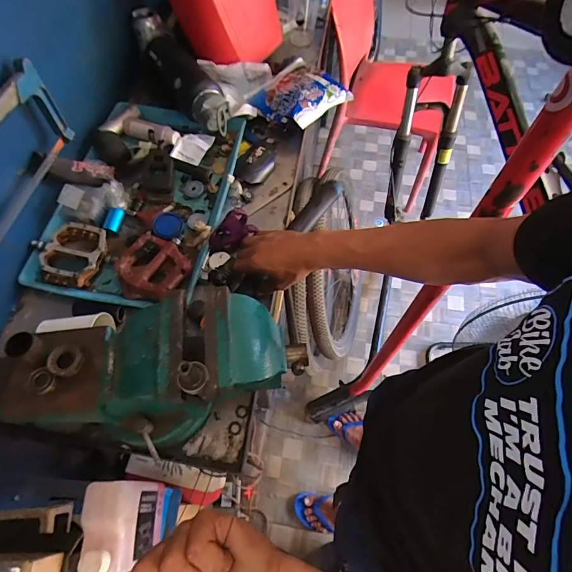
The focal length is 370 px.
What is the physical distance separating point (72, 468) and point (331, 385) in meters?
0.895

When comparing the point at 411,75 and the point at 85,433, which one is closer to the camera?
the point at 85,433

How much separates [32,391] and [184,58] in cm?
71.5

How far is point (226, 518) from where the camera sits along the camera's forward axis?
29.0cm

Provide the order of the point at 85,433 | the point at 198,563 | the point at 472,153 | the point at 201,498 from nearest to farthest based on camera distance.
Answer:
the point at 198,563 → the point at 85,433 → the point at 201,498 → the point at 472,153

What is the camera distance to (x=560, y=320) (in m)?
0.233

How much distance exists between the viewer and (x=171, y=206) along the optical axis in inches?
27.83

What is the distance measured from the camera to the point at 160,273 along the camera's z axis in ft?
2.113

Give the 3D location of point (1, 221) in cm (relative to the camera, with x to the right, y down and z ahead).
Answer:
(-44.0, -9.9, 57.2)

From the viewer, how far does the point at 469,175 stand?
6.328ft

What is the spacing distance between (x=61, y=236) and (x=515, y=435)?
0.710 metres

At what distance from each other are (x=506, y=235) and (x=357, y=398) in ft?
3.225

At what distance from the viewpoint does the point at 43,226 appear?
646mm

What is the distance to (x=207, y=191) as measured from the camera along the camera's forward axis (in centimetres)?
73.5

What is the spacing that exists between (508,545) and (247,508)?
3.926 feet

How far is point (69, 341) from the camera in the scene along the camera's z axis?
453mm

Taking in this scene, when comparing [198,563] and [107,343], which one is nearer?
[198,563]

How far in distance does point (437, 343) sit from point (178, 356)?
4.335ft

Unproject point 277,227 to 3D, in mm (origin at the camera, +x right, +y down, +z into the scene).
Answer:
(-16, -113, 720)

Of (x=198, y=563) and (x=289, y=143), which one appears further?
(x=289, y=143)

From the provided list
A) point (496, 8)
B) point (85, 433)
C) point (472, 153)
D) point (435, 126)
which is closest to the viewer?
point (85, 433)

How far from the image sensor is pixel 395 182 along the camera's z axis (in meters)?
1.141

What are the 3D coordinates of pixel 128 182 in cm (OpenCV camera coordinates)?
(-31.3, -20.4, 73.3)
